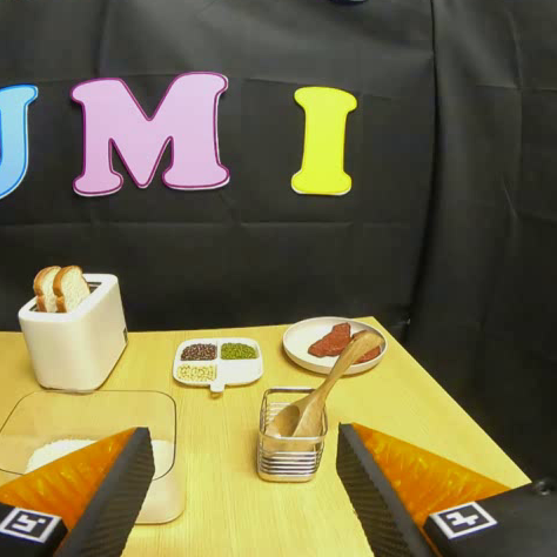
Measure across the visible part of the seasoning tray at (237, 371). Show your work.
True size ~ 15.8 cm
Edge pixels: (173, 366), (262, 366)
Size in pixels = 262 - 173 = 89 px
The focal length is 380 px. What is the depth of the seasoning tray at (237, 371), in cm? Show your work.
Distance from the camera = focal length * true size / size in pixels = 380 * 15.8 / 89 = 67.5 cm
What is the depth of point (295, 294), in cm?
97.9
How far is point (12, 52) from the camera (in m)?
0.62
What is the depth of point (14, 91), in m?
0.66
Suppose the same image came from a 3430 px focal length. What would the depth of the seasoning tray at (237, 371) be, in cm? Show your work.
Distance from the camera = focal length * true size / size in pixels = 3430 * 15.8 / 89 = 608.9 cm
